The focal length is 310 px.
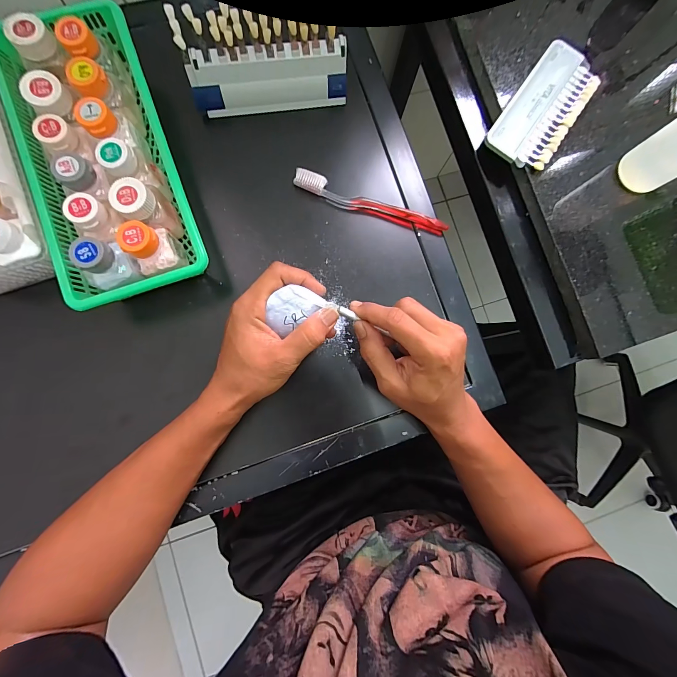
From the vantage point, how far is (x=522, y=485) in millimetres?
344

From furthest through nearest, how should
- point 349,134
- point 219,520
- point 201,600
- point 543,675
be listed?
1. point 201,600
2. point 219,520
3. point 349,134
4. point 543,675

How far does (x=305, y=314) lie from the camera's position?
28.7 centimetres

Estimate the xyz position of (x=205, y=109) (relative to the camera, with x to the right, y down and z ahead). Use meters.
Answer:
(-0.157, -0.271, 0.371)

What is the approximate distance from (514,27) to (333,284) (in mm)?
345

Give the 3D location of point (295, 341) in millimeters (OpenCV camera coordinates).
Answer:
(-37, 3, 272)

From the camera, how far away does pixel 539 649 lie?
221 mm

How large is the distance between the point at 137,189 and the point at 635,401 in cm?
143.8

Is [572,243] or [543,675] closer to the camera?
[543,675]

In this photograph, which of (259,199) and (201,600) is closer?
(259,199)

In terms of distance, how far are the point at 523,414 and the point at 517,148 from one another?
374 millimetres

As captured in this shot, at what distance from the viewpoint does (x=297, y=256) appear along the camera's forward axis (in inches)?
14.58

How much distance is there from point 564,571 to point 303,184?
0.502 m

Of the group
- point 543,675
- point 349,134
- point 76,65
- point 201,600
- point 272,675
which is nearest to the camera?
point 543,675

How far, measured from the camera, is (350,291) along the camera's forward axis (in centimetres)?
37.2

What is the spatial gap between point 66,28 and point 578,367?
161.7cm

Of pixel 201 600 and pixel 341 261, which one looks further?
pixel 201 600

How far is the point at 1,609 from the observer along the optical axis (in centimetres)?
24.1

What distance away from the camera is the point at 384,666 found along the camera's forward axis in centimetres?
24.4

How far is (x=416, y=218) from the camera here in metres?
0.387

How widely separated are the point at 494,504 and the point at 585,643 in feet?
0.378

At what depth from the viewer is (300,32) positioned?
33.2cm

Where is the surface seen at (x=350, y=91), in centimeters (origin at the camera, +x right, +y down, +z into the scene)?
(1.6, -31.3, 39.8)
